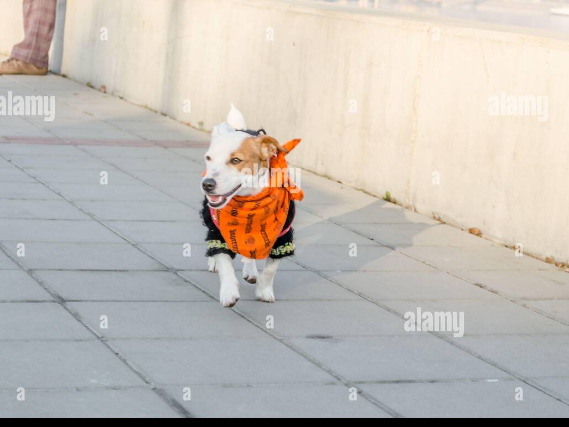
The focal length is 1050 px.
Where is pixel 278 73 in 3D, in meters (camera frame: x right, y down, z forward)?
(-0.06, -1.50, 11.30)

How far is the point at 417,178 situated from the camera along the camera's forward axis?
9.20m

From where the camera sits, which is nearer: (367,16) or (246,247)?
(246,247)

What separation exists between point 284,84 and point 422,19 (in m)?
1.62

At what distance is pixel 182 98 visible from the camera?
44.1 ft

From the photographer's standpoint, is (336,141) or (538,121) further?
(336,141)

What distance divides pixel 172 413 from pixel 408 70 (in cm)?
571

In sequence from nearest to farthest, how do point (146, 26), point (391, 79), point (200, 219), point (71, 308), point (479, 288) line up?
point (71, 308) → point (479, 288) → point (200, 219) → point (391, 79) → point (146, 26)

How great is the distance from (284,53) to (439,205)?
10.2 ft

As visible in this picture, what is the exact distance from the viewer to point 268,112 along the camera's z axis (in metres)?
11.5

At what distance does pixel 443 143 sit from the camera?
887 centimetres

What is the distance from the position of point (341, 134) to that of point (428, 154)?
135cm

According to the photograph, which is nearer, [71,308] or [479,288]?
[71,308]

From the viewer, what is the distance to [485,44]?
8519 mm

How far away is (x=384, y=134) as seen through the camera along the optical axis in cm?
962

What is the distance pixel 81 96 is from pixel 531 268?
8818 millimetres

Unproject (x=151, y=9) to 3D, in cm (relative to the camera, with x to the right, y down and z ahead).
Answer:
(-182, -279, 1428)

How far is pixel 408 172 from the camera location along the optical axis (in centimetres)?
930

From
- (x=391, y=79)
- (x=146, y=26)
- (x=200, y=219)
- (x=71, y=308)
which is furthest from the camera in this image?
(x=146, y=26)

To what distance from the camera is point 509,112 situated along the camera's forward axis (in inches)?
321

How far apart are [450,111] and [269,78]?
3.13 meters

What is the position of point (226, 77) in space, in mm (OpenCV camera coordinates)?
(-685, -1612, 12401)

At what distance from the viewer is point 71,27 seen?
16.5 m
